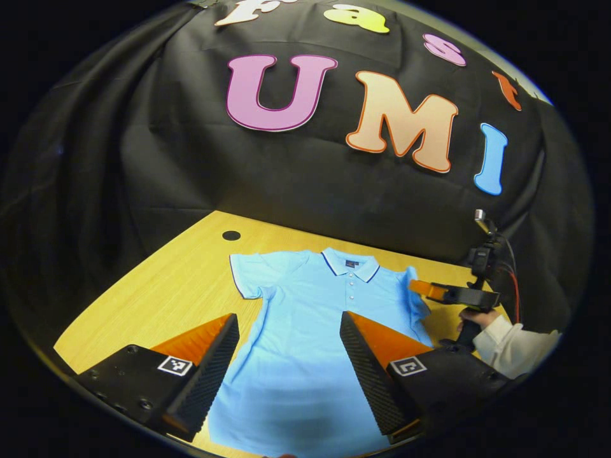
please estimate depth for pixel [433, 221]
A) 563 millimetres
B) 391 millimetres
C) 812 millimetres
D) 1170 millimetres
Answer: A) 563 millimetres
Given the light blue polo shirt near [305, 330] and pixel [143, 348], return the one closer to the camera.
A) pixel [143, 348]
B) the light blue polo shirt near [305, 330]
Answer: A) pixel [143, 348]
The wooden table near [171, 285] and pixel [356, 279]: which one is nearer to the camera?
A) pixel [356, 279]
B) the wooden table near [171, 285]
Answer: B) the wooden table near [171, 285]
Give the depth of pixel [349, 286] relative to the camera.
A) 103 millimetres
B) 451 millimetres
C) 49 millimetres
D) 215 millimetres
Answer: B) 451 millimetres
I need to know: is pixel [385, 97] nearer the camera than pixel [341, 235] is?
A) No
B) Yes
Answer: B) Yes
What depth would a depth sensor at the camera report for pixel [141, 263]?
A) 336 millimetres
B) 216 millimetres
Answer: A) 336 millimetres
